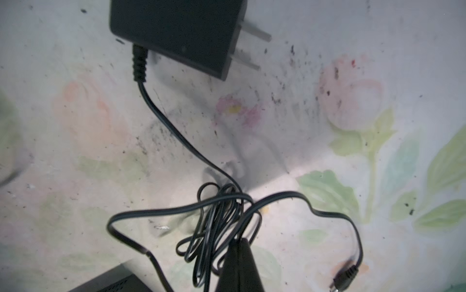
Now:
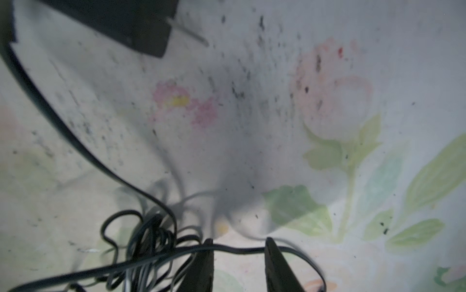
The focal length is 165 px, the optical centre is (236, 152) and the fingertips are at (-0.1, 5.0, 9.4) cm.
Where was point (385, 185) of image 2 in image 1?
[405, 168]
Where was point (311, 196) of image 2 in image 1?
[338, 179]
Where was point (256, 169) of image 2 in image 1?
[290, 158]
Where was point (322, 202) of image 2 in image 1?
[348, 185]
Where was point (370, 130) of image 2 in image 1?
[384, 121]
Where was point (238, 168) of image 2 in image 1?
[276, 158]
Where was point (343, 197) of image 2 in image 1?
[366, 179]
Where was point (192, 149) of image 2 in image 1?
[241, 144]
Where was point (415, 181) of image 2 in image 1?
[434, 163]
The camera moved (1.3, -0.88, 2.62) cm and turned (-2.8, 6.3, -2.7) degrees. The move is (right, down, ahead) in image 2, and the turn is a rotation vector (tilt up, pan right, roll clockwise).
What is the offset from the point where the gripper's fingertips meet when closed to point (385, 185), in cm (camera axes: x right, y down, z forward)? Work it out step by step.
Match in image 1: (405, 168)
Lens distortion: small
Without the rotation = (405, 168) rotated by (2.8, -6.3, 2.7) degrees = (370, 165)
Parallax in y = 165 - 185 = -20 px
Pixels from centre = 165 - 152 = 13 px
Depth = (focal length * move down - pixels from centre * move ahead) / parallax = (165 * (-0.88) - 13 * 2.62) / (-20) = (-145.2 - 34.06) / (-20) = -179.26 / (-20) = 9.0 cm
Right of the camera = (x - centre x) * depth / focal length = (385 - 236) * 9.0 / 165 = 8.1 cm
Down from the camera = (y - centre y) * depth / focal length = (185 - 152) * 9.0 / 165 = 1.8 cm
From the fingertips = (right, down, depth) - fingertips = (8.1, 1.8, 9.0) - (-0.1, 5.0, 9.4) = (8.2, -3.2, -0.4) cm
If I closed now, would that point be between the fingertips? no
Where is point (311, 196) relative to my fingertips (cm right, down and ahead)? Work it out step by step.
Match in image 1: (338, 179)
Lens distortion: small
Without the rotation = (338, 179) rotated by (2.8, -6.3, 2.7) degrees = (313, 174)
Parallax in y = 174 - 196 = -22 px
Pixels from centre = 174 - 152 = 22 px
Depth = (focal length * move down - pixels from centre * move ahead) / parallax = (165 * (-0.88) - 22 * 2.62) / (-22) = (-145.2 - 57.64) / (-22) = -202.84 / (-22) = 9.2 cm
Right of the camera ~ 4.2 cm
Down from the camera ~ 2.3 cm
From the fingertips = (right, down, depth) - fingertips = (4.2, 2.3, 9.2) - (-0.1, 5.0, 9.4) = (4.3, -2.7, -0.2) cm
If I closed now, would that point be between the fingertips? no
